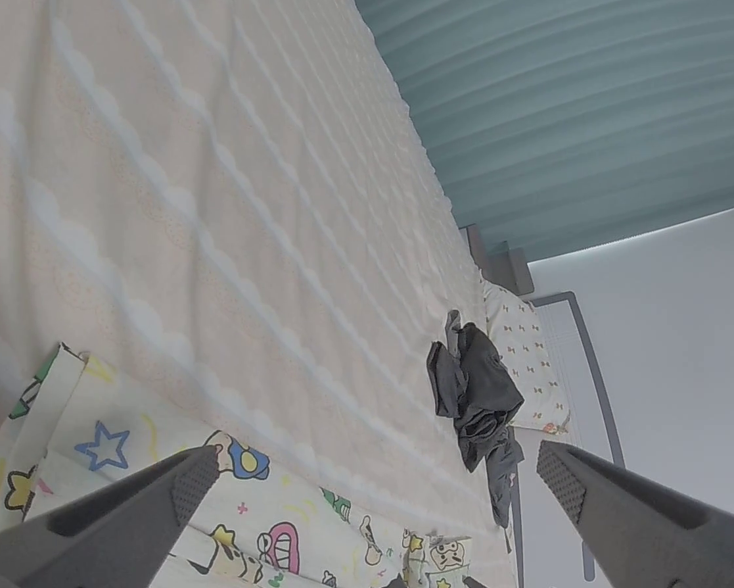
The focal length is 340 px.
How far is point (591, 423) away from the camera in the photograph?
120.7 cm

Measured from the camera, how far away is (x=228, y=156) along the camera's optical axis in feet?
0.869

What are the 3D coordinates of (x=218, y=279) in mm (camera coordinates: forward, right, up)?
(232, -106, 10)

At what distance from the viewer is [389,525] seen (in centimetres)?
33.7

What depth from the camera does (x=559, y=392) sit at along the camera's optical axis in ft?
4.272

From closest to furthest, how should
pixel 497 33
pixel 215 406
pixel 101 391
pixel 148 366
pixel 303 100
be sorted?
1. pixel 101 391
2. pixel 148 366
3. pixel 215 406
4. pixel 303 100
5. pixel 497 33

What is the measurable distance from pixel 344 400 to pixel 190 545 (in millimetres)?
224

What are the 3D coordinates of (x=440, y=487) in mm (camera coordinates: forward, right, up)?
(522, 122, -327)

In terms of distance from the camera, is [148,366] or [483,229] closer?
[148,366]

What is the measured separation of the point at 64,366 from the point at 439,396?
0.557 m

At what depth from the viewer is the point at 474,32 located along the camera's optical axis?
1.066m

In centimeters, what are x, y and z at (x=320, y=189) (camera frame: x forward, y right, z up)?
(40.3, -5.7, 12.7)

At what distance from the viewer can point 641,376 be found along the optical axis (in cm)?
121.7

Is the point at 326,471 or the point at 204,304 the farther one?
the point at 326,471

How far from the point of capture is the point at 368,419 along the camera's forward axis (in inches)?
14.82

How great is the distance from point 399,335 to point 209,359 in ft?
1.111

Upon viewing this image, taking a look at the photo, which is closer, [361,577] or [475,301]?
[361,577]

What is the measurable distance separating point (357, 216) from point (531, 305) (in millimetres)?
1547

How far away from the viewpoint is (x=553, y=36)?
3.324 ft

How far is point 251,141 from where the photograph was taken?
0.298 m

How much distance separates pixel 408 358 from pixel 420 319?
12.0 cm

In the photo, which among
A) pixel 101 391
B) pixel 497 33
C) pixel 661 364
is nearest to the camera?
pixel 101 391

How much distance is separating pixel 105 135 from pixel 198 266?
0.104m
